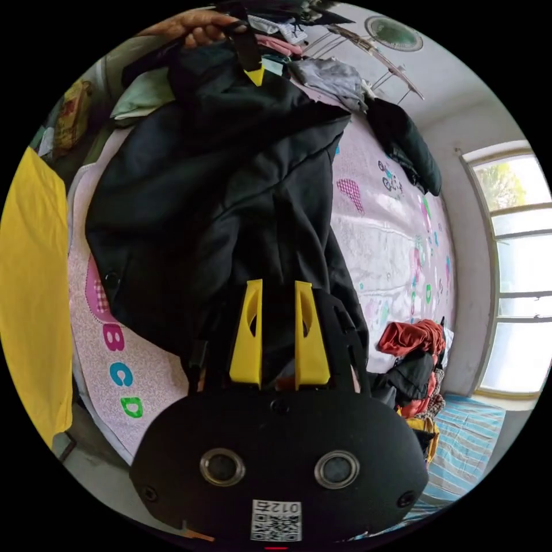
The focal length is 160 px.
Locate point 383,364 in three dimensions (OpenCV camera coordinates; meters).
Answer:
(0.335, 0.260, 0.407)

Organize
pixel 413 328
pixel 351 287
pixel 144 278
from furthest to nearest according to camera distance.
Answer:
pixel 413 328
pixel 351 287
pixel 144 278

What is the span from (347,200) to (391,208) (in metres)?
0.241

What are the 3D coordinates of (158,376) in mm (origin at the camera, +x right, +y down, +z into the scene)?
(-192, 153, 191)

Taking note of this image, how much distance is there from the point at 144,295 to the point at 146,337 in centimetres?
6.1

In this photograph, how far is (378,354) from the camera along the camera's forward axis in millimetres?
390

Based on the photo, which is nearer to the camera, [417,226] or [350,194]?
[350,194]

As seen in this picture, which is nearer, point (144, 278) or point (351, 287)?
point (144, 278)

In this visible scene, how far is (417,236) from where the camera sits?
0.512 meters

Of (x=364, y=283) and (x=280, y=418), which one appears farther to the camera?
(x=364, y=283)

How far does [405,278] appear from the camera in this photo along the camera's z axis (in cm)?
44.5

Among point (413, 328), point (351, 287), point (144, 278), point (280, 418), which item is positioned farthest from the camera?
point (413, 328)

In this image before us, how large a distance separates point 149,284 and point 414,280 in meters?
0.754

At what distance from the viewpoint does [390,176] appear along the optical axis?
1.497 feet

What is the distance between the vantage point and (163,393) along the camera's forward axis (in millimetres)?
193

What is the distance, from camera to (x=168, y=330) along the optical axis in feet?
0.615

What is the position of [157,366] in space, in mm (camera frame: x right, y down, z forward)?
(-189, 133, 191)

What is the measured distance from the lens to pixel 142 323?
0.572 feet

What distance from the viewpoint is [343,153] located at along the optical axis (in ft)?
1.147

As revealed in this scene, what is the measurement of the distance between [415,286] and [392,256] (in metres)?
0.218

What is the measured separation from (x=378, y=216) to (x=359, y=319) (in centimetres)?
31.4

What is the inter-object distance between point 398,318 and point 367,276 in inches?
9.12

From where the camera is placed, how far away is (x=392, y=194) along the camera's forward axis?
44.2cm
